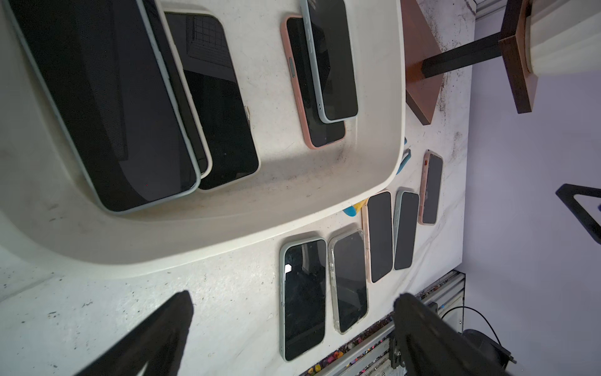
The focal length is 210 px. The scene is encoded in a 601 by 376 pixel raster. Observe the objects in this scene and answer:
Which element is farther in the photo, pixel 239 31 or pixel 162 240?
pixel 239 31

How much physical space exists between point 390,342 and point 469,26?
0.789 metres

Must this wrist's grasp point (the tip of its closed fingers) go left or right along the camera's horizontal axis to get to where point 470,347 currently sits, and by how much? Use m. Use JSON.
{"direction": "right", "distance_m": 0.054}

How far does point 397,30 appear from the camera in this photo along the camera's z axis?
0.879 ft

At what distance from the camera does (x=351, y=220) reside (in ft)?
1.167

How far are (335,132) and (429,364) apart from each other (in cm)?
26.7

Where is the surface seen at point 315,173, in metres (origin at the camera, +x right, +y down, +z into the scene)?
(0.029, -0.015, 0.299)

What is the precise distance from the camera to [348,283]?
34.1 centimetres

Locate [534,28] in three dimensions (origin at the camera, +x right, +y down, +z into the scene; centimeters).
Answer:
(30.0, -18.4, 26.5)

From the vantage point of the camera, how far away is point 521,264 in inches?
22.38

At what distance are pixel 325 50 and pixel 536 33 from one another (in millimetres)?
264

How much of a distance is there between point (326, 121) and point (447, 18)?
0.495 meters

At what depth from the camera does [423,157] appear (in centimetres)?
48.3

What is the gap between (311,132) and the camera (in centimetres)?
28.2

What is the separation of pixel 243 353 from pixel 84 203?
222 mm

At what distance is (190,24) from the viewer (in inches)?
7.61

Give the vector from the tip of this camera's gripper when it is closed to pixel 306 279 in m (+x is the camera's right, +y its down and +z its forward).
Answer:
(0.016, 0.072, 0.197)

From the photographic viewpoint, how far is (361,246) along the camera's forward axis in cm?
35.4

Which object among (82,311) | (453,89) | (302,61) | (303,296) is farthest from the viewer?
(453,89)

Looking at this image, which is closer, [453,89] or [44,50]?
[44,50]

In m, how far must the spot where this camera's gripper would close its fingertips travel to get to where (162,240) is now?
0.112

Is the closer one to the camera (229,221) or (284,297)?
(229,221)

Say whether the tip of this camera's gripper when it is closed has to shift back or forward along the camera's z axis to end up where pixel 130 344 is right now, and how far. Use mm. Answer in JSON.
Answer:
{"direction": "back", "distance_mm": 31}

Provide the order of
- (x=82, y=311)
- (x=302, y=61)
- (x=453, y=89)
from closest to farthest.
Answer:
(x=82, y=311)
(x=302, y=61)
(x=453, y=89)

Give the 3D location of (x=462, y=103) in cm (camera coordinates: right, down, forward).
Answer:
(47.3, -21.6, 59.5)

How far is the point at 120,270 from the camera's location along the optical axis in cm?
12.1

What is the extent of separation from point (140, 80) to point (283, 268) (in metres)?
0.229
